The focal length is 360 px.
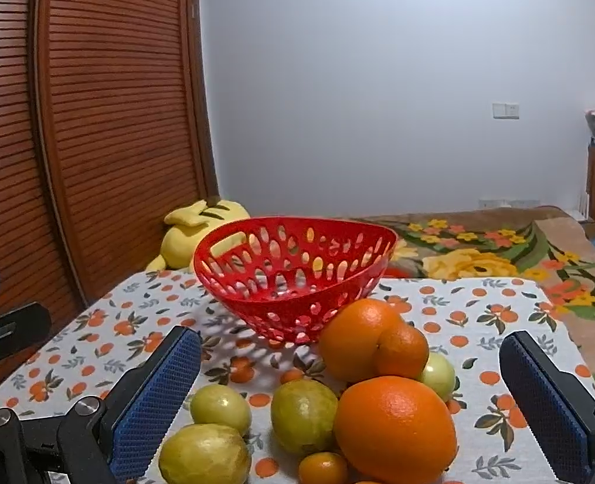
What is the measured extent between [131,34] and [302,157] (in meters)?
1.512

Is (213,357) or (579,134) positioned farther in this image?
(579,134)

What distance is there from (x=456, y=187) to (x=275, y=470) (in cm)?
220.4

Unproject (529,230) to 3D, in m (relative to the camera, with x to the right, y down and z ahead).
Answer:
(0.913, -0.039, 1.222)

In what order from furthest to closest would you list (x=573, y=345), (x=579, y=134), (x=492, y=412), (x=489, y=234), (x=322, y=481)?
(x=579, y=134)
(x=489, y=234)
(x=573, y=345)
(x=492, y=412)
(x=322, y=481)

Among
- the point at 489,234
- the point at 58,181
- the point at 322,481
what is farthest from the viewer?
the point at 489,234

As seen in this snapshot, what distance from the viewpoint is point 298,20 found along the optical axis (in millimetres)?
2006

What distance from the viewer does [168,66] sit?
3.962 ft

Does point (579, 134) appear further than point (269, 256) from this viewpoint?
Yes

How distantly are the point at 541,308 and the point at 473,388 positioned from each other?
0.178m

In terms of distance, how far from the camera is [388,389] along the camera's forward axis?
0.743ft

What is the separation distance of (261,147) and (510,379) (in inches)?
96.55

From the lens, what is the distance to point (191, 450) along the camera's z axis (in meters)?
0.215

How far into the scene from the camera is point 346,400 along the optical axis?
24.0 centimetres

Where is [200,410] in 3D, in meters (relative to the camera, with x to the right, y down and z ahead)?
(-0.085, 0.141, 0.275)

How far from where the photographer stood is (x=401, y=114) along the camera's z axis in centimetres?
205.7

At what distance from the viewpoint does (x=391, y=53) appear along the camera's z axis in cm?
192.5

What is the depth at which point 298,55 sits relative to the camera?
2.099 metres

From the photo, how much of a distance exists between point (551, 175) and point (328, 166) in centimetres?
149.5

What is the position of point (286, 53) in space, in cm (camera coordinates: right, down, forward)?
(-10.1, -120.9, 211.6)

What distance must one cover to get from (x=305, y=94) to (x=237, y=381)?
6.985ft

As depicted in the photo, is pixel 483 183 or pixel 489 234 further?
pixel 483 183

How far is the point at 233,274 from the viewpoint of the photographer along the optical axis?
0.488 metres
